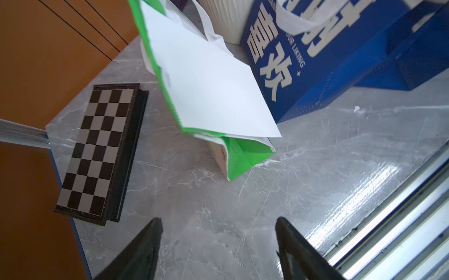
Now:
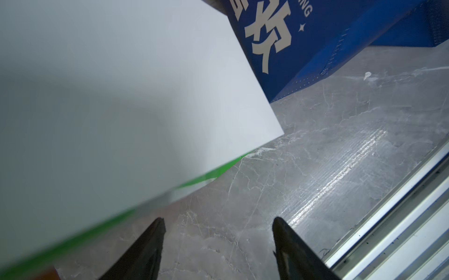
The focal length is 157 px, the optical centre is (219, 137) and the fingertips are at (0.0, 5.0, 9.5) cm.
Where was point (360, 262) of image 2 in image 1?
[352, 268]
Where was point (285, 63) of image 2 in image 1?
[288, 94]
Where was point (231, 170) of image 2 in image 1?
[242, 176]
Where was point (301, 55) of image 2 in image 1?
[298, 90]
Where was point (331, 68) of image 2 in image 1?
[323, 101]
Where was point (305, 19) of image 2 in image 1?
[300, 69]
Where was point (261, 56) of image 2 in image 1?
[271, 89]
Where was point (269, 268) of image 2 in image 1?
[270, 265]
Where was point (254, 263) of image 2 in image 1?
[257, 259]
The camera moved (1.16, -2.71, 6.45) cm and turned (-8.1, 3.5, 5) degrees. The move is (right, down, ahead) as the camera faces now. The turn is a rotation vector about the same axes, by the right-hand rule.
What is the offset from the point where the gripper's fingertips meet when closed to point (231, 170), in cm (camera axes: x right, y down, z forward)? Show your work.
Same point in image 1: (242, 176)
Lens distortion: small
With the camera's turn undone = (242, 176) rotated by (8.1, -3.5, -5) degrees = (234, 151)
Parallax in y = 151 - 170 = -19 px
Pixels from centre = 151 - 137 = 14 px
Depth = (focal length · move down - pixels from centre · move ahead) / parallax = (157 · (-2.71) - 14 · 6.45) / (-19) = (-425.47 - 90.3) / (-19) = -515.77 / (-19) = 27.1 cm
Right of the camera ≈ 2.0 cm
Down from the camera ≈ 5.3 cm
Offset = (right, down, depth) - fingertips = (2.0, 5.3, 27.1) - (0.0, 5.0, 9.5) = (2.0, 0.3, 17.6) cm
Between the fingers? no
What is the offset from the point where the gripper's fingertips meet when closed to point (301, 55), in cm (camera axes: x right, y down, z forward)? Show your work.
Same point in image 1: (298, 90)
Lens distortion: small
With the camera's turn undone = (298, 90) rotated by (8.1, -3.5, -5) degrees = (285, 60)
Parallax in x = 285 - 301 = -16 px
Pixels from centre = 285 - 219 = 66 px
Depth = (focal length · move right - pixels from centre · move ahead) / parallax = (157 · 1.16 - 66 · 6.45) / (-16) = (182.12 - 425.7) / (-16) = -243.58 / (-16) = 15.2 cm
Right of the camera ≈ 7.9 cm
Down from the camera ≈ -7.5 cm
Offset = (right, down, depth) - fingertips = (7.9, -7.5, 15.2) - (0.0, 5.0, 9.5) = (7.9, -12.5, 5.7) cm
Between the fingers? no
